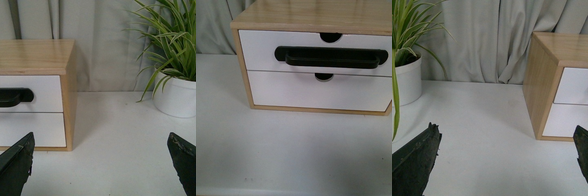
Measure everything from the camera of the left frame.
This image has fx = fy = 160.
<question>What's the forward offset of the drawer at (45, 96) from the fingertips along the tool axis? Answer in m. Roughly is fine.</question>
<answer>0.19</answer>
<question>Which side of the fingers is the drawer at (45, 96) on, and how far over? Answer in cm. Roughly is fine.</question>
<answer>left by 8</answer>
